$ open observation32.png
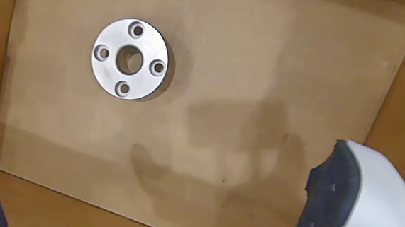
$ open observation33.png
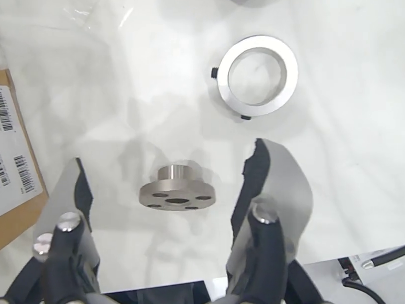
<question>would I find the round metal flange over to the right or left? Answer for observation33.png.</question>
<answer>right</answer>
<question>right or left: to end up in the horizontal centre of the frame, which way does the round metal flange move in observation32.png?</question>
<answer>right</answer>
